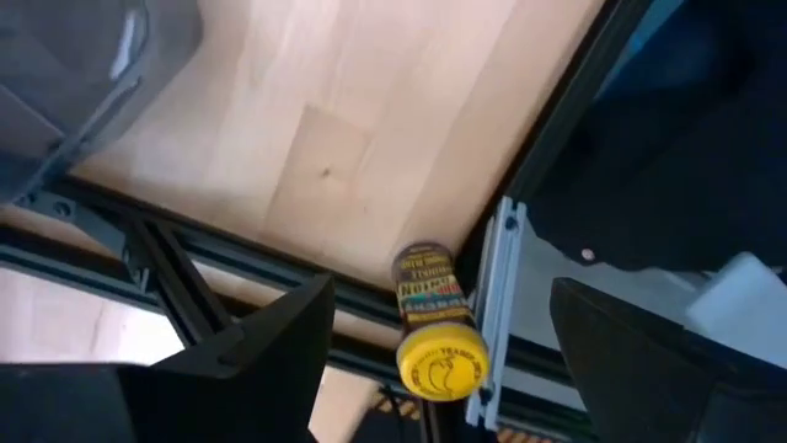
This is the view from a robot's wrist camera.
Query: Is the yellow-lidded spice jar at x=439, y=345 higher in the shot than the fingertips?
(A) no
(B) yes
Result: A
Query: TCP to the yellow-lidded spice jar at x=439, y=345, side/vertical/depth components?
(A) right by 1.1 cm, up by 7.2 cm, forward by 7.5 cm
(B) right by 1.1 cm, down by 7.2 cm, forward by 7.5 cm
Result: B
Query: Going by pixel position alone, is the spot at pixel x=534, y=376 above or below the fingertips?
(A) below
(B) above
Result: A
